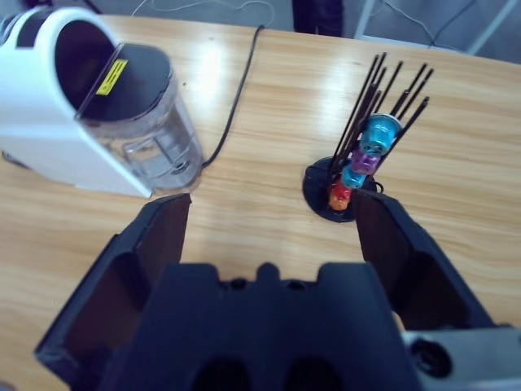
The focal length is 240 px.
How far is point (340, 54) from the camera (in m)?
0.485
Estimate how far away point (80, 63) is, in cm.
22.2
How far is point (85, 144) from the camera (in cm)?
24.3
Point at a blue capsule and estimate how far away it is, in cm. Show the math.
Position in the image: (380, 132)
Opposite edges: (366, 128), (393, 142)
Apparent size = √((393 − 366)² + (142 − 128)²) = 30 px
Physical size ≈ 2.6 cm
Depth = focal length × physical size ÷ apparent size = 240 × 2.6 ÷ 30 = 20.8 cm
